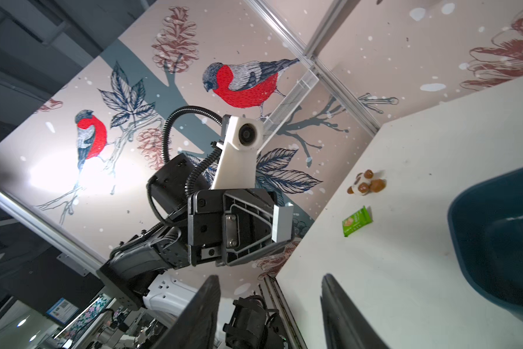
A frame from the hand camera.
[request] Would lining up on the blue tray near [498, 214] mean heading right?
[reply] Yes.
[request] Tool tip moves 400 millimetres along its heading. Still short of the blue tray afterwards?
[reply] No.
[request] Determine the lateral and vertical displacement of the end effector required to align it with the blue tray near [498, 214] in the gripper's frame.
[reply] Right 332 millimetres / down 92 millimetres.
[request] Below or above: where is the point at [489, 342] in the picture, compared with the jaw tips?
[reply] Below.
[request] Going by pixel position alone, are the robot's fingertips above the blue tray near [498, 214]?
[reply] No.
